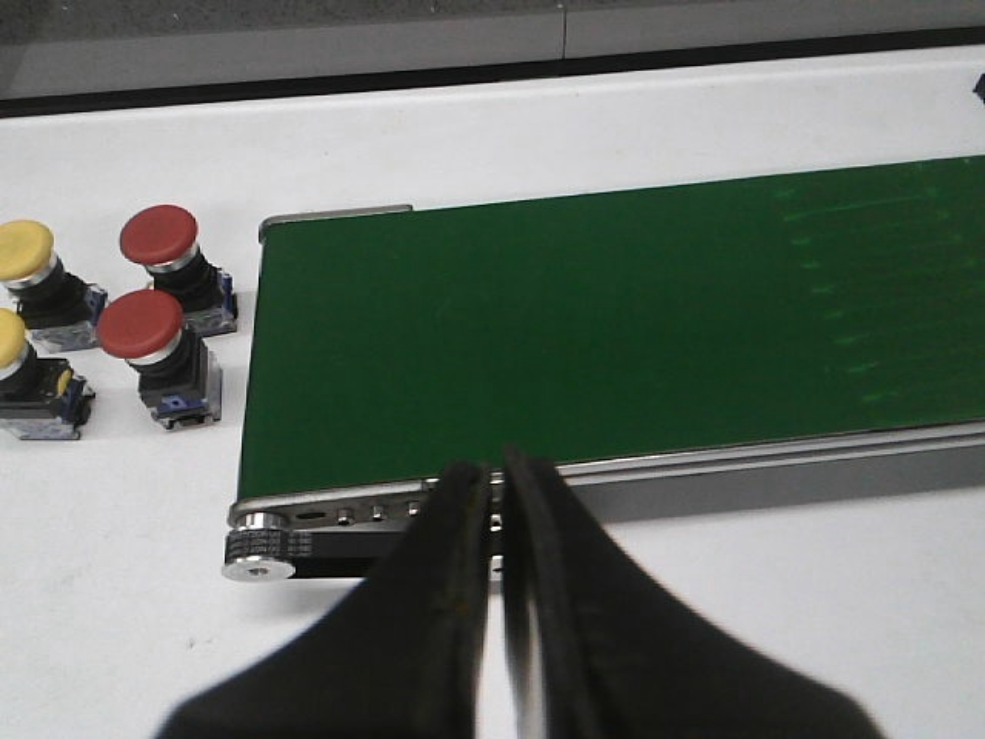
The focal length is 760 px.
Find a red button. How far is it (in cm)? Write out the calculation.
Position in the image: (159, 234)
Opposite edges: (121, 247), (196, 222)
Apparent span = √((196 − 121)² + (247 − 222)²) = 79 px
Real span ≈ 3.7 cm
Distance = focal length × real span ÷ apparent span = 760 × 3.7 ÷ 79 = 35.6 cm
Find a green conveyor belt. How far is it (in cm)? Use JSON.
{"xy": [785, 307], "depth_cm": 35.0}
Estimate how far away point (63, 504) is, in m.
0.381
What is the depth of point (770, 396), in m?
0.324
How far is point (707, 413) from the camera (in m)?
0.321
